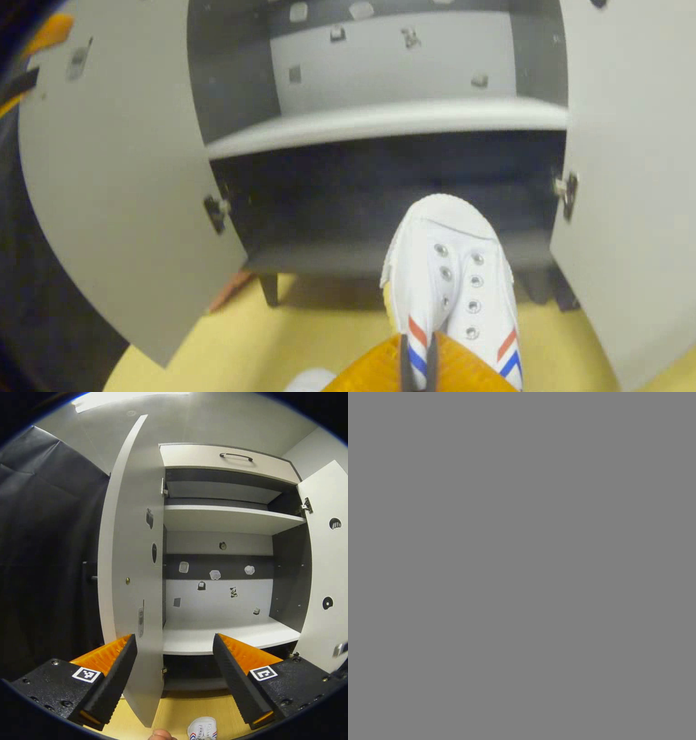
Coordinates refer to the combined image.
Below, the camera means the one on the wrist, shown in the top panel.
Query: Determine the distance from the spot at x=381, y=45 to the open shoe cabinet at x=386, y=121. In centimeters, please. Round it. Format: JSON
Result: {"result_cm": 32}
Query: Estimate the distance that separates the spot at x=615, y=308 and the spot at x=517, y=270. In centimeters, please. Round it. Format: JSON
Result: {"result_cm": 15}
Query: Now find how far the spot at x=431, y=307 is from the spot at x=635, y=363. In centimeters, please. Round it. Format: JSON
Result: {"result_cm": 20}
